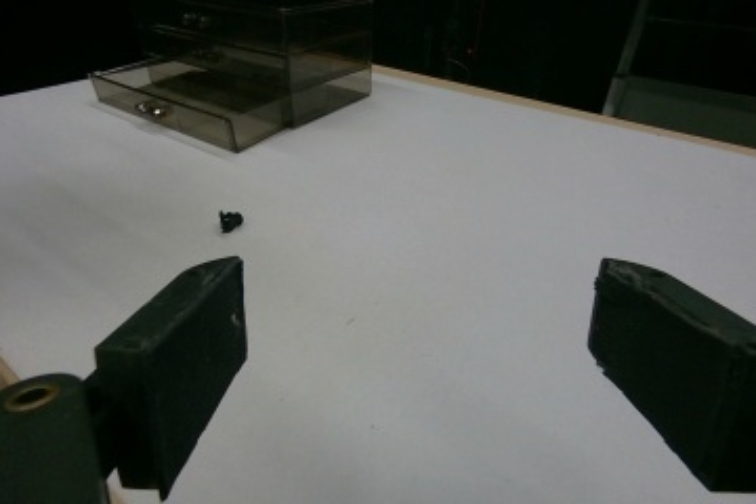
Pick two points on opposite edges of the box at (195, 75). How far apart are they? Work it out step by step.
True size ≈ 29.5 cm
Edges: (91, 75), (370, 75)
Apparent size = 370 − 91 = 279 px
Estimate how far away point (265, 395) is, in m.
0.202
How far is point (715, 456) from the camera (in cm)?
6.9
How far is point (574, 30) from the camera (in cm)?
150.2
